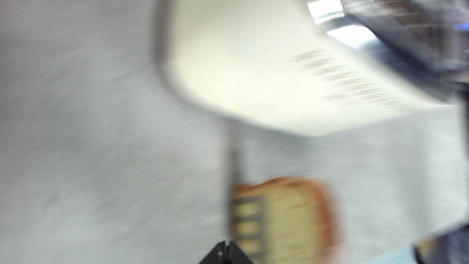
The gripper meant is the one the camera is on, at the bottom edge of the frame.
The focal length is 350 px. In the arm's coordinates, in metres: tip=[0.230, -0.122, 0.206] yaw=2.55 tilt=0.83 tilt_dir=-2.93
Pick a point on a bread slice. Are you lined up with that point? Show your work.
Bread slice: pixel (302, 237)
Going straight down, the gripper lands at: (80, 254)
Gap right in the picture ~ 0.155 m
Gap up in the picture ~ 0.013 m
Picture right, in the arm's axes = (cos(yaw), sin(yaw)) = (cos(2.55), sin(2.55)) = (-0.830, 0.558)
Picture up, in the arm's axes = (-sin(yaw), cos(yaw)) = (-0.558, -0.830)
Move = gap right * picture right + gap up * picture up = 0.155 * (-0.830, 0.558) + 0.013 * (-0.558, -0.830) = (-0.136, 0.076) m
New position = tip + move = (0.230, -0.122) + (-0.136, 0.076) = (0.094, -0.046) m
Distance to move = sqrt((-0.136)**2 + 0.076**2) = 0.156 m
Lined up (within 0.02 m)? 0.156 >= 0.02, so no
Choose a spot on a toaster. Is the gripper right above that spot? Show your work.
Toaster: pixel (282, 65)
Going straight down, the gripper lands at: (80, 254)
Gap right in the picture ~ 0.095 m
Gap up in the picture ~ 0.135 m
Picture right, in the arm's axes = (cos(yaw), sin(yaw)) = (cos(2.55), sin(2.55)) = (-0.830, 0.558)
Picture up, in the arm's axes = (-sin(yaw), cos(yaw)) = (-0.558, -0.830)
Move = gap right * picture right + gap up * picture up = 0.095 * (-0.830, 0.558) + 0.135 * (-0.558, -0.830) = (-0.154, -0.059) m
New position = tip + move = (0.230, -0.122) + (-0.154, -0.059) = (0.076, -0.181) m
Distance to move = sqrt((-0.154)**2 + (-0.059)**2) = 0.165 m
Lined up (within 0.02 m)? 0.165 >= 0.02, so no
